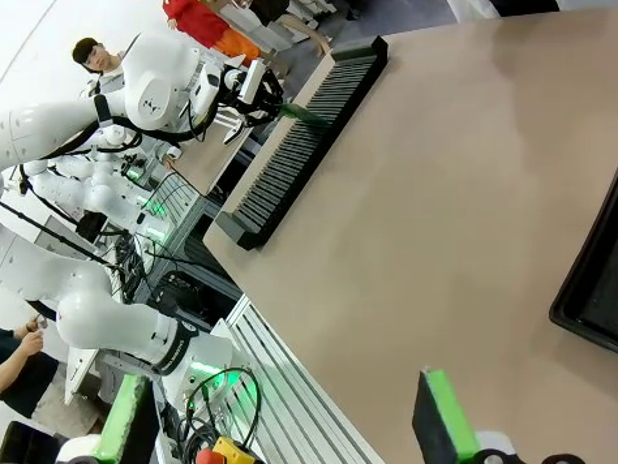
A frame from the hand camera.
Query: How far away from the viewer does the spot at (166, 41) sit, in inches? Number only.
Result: 30.4
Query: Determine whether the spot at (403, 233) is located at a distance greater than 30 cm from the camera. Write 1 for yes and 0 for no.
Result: 1
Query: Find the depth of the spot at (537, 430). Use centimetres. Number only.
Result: 31.9
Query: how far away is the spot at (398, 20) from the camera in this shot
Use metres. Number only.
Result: 3.107
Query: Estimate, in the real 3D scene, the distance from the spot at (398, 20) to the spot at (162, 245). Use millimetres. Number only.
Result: 2324
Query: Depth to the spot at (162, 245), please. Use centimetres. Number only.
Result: 201.5
